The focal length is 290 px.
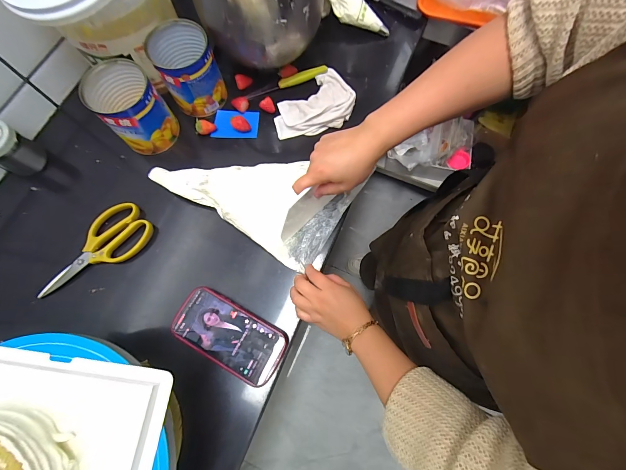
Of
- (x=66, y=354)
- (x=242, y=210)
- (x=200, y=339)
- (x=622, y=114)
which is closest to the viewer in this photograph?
(x=622, y=114)

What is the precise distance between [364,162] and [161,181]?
1.157ft

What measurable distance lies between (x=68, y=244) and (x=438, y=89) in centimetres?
84.2

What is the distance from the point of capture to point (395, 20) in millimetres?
637

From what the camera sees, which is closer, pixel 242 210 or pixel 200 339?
pixel 200 339

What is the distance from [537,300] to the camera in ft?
0.575

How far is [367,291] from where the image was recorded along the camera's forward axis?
1.224m

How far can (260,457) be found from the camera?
3.446 feet

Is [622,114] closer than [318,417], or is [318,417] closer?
[622,114]

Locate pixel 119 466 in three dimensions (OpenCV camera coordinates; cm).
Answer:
(-19.0, 22.8, 28.8)

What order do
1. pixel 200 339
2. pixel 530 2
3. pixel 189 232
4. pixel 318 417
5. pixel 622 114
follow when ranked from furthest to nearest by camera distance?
pixel 189 232 > pixel 318 417 > pixel 200 339 > pixel 530 2 > pixel 622 114

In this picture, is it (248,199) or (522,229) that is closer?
(522,229)

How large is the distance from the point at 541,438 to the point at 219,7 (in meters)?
0.594

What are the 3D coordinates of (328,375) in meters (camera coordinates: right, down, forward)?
(0.063, 0.556, 1.159)

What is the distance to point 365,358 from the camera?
38.5 centimetres

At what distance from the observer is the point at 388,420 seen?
0.316 meters

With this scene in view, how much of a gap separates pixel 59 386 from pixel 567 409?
42.1 centimetres

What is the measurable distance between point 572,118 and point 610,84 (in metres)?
0.023

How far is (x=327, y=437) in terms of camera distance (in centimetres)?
108.6

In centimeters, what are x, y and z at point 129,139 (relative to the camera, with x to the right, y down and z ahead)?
(-31.0, -16.1, 49.6)

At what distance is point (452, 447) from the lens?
0.858ft

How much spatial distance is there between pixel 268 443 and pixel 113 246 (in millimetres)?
941

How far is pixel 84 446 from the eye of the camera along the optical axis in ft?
0.925
